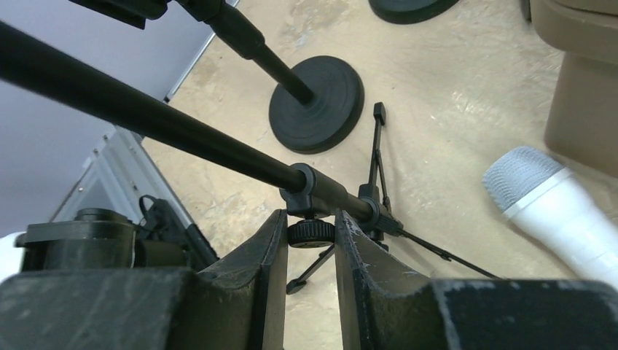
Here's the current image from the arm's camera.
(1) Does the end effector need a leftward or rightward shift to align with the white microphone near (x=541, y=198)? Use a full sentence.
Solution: With respect to the fingers, the white microphone near (x=541, y=198) is located on the right.
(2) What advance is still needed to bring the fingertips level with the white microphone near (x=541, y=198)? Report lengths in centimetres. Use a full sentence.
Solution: To be level with the white microphone near (x=541, y=198), the gripper must still advance 4.0 cm.
